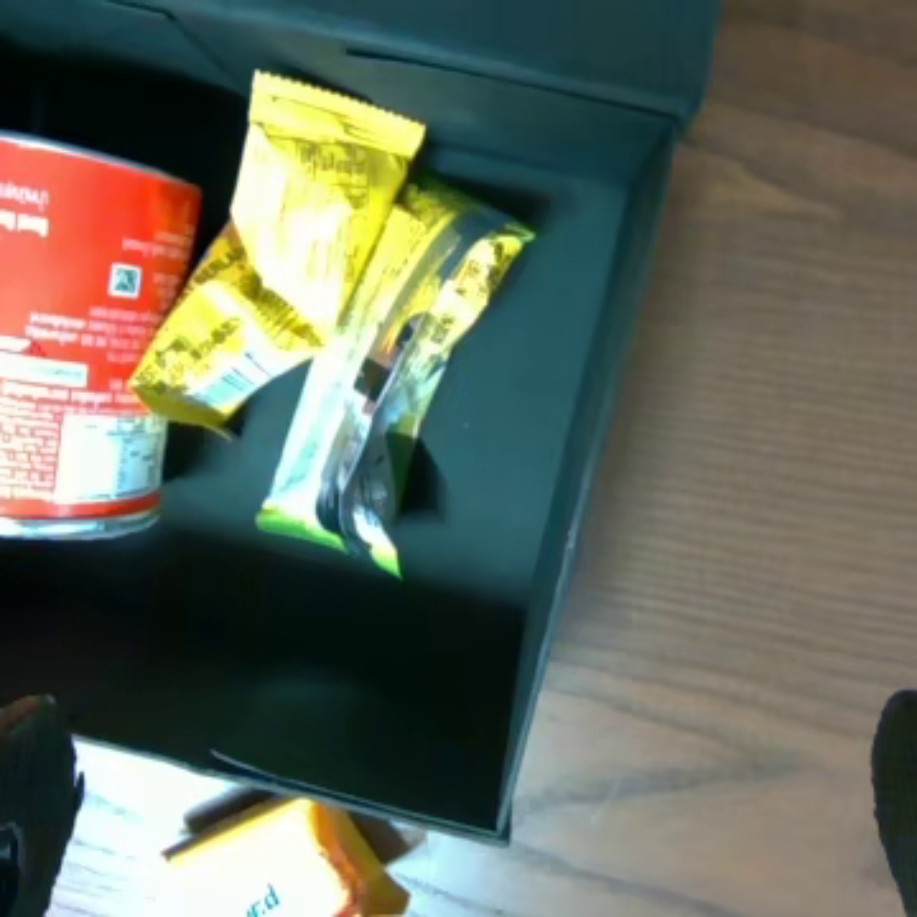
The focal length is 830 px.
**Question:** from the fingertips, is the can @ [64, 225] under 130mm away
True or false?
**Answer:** false

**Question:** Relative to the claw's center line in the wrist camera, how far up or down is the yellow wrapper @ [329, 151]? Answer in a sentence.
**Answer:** The vertical component of the yellow wrapper @ [329, 151]'s offset from the gripper axis, in the wrist image, is 54mm up.

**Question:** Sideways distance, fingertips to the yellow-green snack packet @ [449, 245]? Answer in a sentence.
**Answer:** I need to move sideways to line up with the yellow-green snack packet @ [449, 245], and the move is 4mm left.

